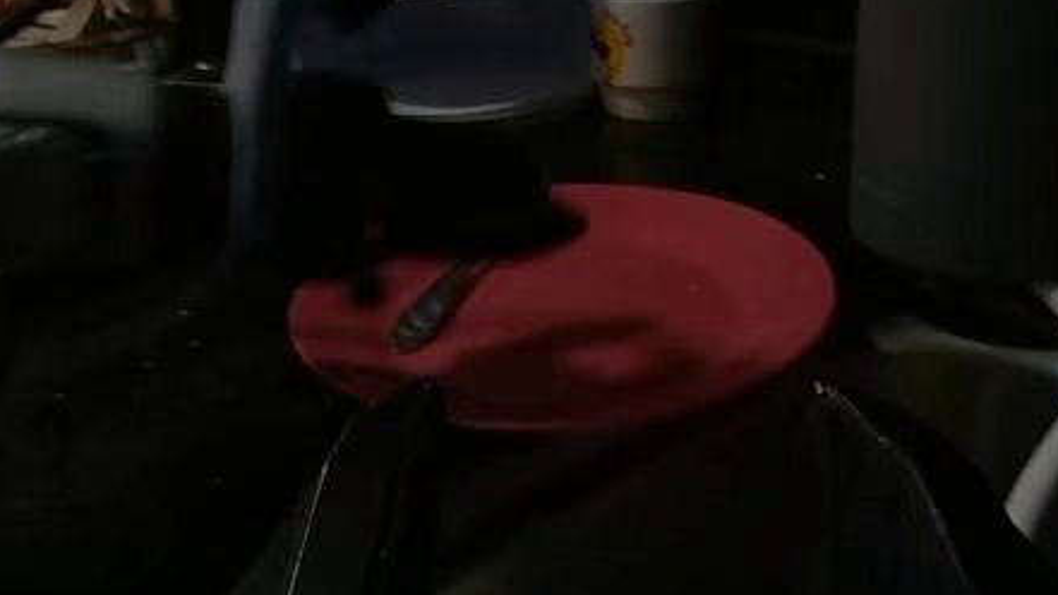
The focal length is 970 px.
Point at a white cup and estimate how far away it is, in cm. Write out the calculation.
Position in the image: (656, 46)
Edges: (596, 51), (706, 51)
Size in pixels = 706 - 596 = 110 px
Physical size ≈ 7.2 cm
Depth = focal length * physical size / size in pixels = 970 * 7.2 / 110 = 63.5 cm
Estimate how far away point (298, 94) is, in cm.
28.7
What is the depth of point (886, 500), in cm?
9.1
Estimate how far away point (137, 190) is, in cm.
25.3
